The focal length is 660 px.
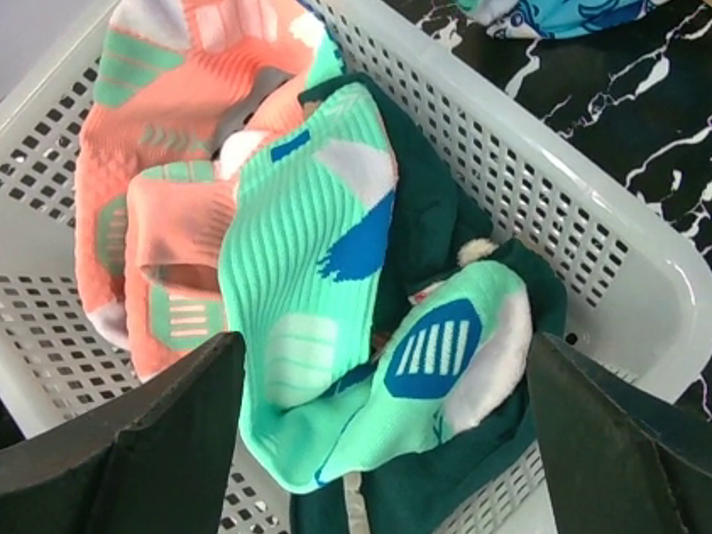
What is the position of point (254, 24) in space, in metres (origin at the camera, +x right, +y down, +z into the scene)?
(-0.059, -0.142, 0.391)

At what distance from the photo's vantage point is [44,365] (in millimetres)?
353

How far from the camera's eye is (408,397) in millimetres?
284

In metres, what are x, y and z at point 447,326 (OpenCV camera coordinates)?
(0.041, 0.027, 0.293)

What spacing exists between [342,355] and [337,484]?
3.15 inches

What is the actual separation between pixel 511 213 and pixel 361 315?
0.308ft

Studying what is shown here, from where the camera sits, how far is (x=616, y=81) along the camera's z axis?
1.230 ft

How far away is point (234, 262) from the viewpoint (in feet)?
0.925

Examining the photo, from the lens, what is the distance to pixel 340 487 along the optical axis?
0.352 metres

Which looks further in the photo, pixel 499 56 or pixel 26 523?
pixel 499 56

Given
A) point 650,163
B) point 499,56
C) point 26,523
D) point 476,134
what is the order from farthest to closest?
point 499,56 > point 650,163 > point 476,134 > point 26,523

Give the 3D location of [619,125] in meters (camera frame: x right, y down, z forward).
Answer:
(0.151, -0.081, 0.369)

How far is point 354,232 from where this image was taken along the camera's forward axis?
0.979ft

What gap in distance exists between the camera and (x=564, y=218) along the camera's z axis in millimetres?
293

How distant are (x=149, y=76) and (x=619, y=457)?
35.8cm

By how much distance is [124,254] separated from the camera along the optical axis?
40.0 centimetres

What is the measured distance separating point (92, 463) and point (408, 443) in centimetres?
22.8

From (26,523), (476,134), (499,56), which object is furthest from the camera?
(499,56)

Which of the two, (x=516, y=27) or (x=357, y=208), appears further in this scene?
(x=516, y=27)

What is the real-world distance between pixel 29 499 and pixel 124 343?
13.63 inches

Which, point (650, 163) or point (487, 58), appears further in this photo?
point (487, 58)

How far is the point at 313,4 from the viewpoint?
34.7cm

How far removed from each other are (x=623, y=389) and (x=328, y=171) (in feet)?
0.687
